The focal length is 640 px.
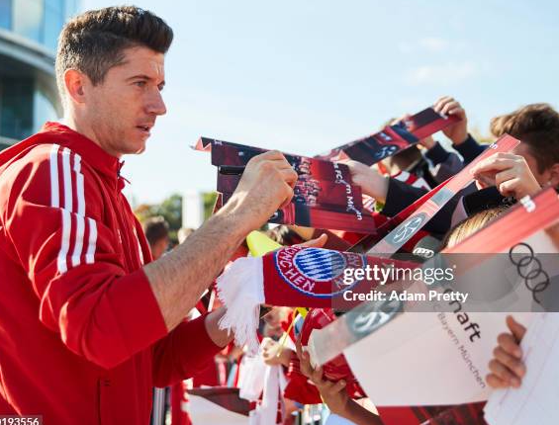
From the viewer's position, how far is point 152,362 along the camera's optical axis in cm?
243

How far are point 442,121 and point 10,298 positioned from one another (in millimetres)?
2265

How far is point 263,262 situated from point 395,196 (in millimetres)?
1033

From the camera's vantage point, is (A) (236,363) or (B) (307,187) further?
(A) (236,363)

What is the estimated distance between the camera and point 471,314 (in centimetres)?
151

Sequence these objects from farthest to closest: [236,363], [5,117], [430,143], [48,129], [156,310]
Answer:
[5,117], [236,363], [430,143], [48,129], [156,310]

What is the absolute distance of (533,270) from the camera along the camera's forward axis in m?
1.50

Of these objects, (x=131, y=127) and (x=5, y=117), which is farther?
(x=5, y=117)

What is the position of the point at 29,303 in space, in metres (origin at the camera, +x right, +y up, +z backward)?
(-0.72, -0.26, -1.84)

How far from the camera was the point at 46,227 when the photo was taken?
65.8 inches

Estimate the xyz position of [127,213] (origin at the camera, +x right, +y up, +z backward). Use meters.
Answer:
(-0.55, -0.01, -2.30)

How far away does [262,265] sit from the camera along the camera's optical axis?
1873 mm

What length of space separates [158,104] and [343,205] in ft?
2.51

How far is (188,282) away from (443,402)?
70cm

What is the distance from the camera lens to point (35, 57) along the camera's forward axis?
1124 inches

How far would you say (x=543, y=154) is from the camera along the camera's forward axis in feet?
9.62

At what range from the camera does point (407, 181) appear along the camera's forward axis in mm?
3425

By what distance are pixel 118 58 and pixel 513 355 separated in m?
1.48

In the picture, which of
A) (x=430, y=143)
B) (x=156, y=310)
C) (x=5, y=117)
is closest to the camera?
(x=156, y=310)

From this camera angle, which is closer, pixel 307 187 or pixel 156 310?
pixel 156 310

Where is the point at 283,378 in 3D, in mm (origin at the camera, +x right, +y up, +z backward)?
(24, -993, -3859)

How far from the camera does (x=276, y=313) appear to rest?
5.87 metres

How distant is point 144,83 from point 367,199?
1.11 meters
